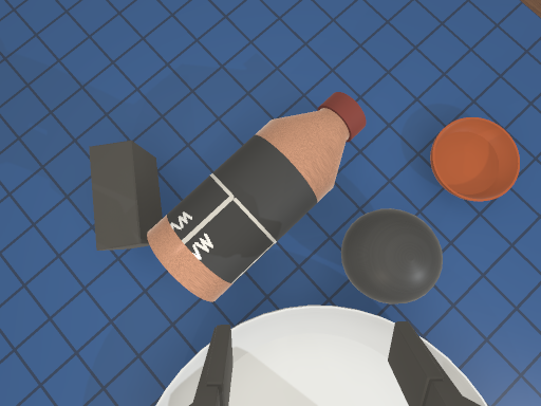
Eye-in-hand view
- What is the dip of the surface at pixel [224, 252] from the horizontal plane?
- 29°
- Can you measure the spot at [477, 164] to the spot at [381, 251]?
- 12.1 centimeters
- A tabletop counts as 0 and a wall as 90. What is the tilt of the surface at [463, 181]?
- 0°
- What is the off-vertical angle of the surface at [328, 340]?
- 90°
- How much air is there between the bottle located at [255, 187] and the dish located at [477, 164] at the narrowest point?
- 5.5 centimeters
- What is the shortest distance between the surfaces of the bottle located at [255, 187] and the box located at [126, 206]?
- 0.4 centimeters
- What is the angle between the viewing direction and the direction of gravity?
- 8°
